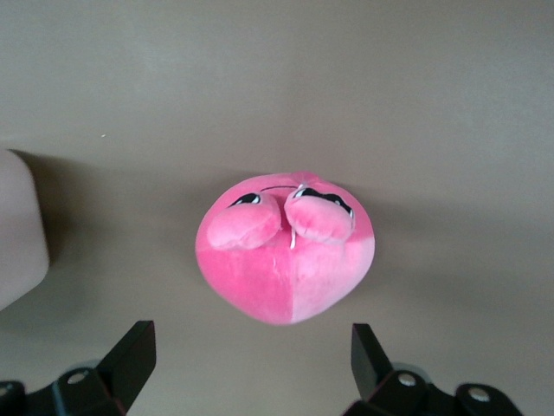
Question: Fingers closer to the toy near (286,252) or the box near (17,233)? Reply in plain English.
Answer: The toy is the nearer one.

